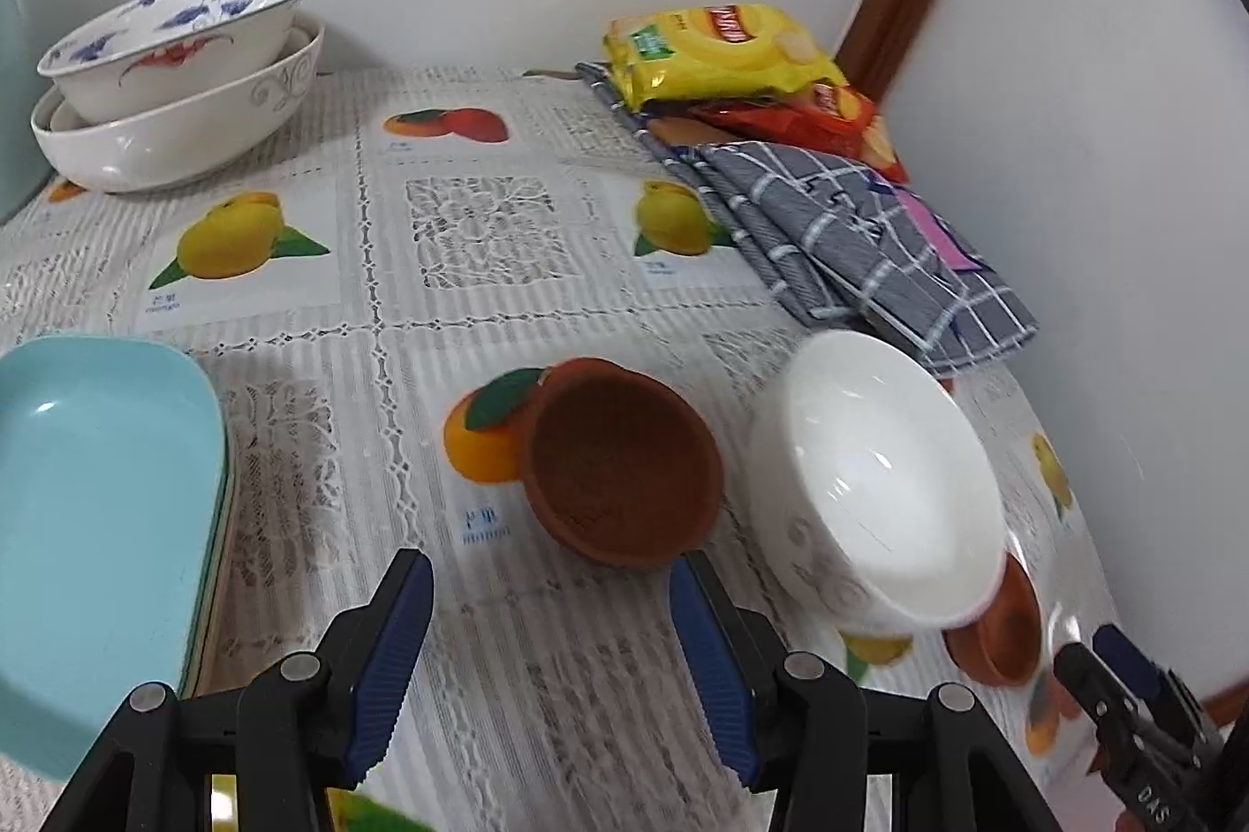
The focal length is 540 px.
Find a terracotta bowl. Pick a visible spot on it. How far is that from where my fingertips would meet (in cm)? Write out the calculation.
Where the fingertips would meet: at (549, 567), depth ~ 13.1 cm
Terracotta bowl: at (621, 465), depth ~ 19.5 cm
Ahead = object depth - fingertip depth = 19.5 - 13.1 = 6.4 cm
Right of the fingertips ~ 2.6 cm
Down from the fingertips ~ -2.0 cm
Straight-line distance = sqrt(ahead**2 + right**2 + down**2) = sqrt(6.4**2 + 2.6**2 + (-2.0)**2) = 7.2 cm
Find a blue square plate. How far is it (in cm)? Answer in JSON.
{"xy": [110, 437], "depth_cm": 14.9}
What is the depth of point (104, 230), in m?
0.212
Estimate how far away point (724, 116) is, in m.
0.376
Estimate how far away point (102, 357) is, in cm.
14.2
